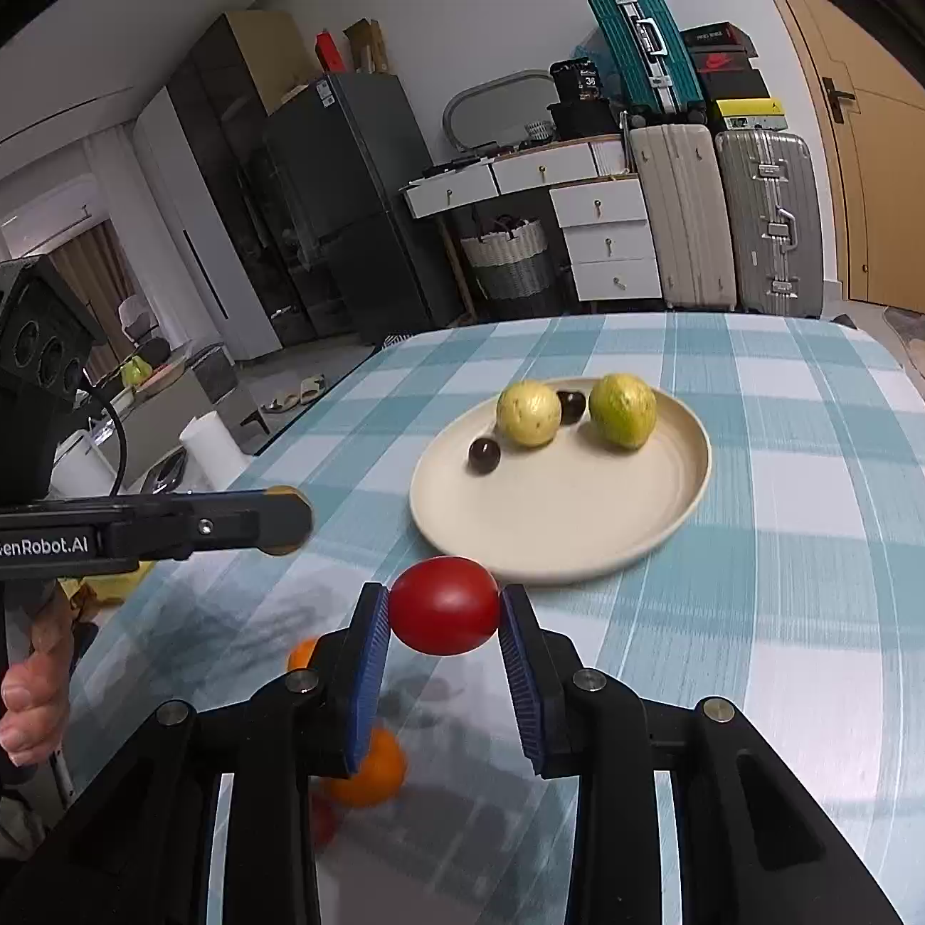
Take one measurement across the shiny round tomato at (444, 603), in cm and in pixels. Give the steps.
Physical size ≈ 2.9 cm
Edges: (444, 556), (444, 654)
Apparent size = 654 - 556 = 98 px
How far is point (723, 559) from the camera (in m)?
0.200
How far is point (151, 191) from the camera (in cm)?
230.9
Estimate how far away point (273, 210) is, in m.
2.199
